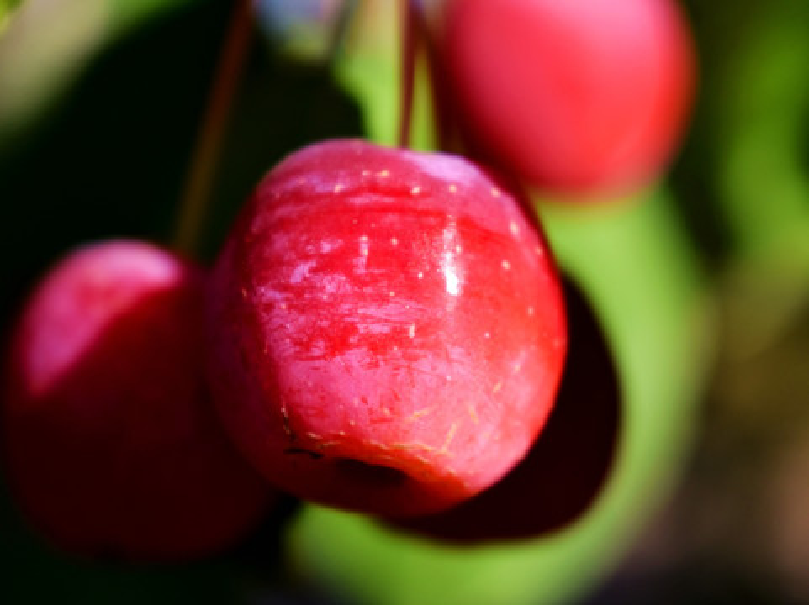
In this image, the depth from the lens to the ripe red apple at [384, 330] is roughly 4.3 inches.
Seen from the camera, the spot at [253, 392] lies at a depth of 4.4 inches.
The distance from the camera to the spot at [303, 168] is 4.6 inches.
